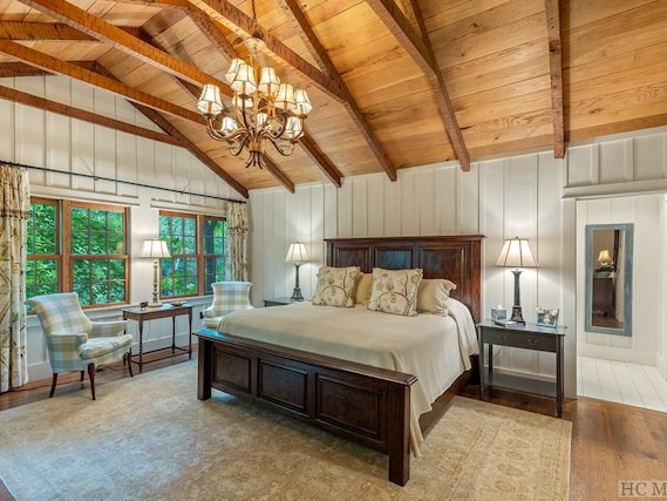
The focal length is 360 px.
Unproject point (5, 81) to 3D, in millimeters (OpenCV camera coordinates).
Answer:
(-3553, -1825, 3721)

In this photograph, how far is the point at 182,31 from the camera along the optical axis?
364cm

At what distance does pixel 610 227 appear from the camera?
4.99 m

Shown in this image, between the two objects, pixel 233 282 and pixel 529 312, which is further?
pixel 233 282

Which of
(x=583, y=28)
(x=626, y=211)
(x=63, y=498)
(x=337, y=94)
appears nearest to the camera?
(x=63, y=498)

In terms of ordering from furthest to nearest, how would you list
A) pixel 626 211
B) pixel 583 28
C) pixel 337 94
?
pixel 626 211, pixel 337 94, pixel 583 28

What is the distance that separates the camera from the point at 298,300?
5420mm

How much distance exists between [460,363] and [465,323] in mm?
520

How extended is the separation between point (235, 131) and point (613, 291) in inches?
208

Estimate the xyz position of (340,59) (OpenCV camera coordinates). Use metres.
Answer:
(0.06, -1.88, 3.51)

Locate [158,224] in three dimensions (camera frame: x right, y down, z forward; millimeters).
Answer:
(-2604, -382, 5206)

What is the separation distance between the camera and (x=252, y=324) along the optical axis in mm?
3328

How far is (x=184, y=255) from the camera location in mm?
5594

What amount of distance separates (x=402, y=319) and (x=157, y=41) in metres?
3.97

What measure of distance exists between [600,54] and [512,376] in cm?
323

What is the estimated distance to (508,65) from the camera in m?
3.19

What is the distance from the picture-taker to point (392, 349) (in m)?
2.55

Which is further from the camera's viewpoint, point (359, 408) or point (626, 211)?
point (626, 211)

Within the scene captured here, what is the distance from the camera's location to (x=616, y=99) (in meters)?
3.28

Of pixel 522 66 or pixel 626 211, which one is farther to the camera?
pixel 626 211

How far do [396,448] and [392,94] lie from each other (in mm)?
3259

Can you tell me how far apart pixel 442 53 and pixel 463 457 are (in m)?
3.29

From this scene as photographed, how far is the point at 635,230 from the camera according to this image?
190 inches
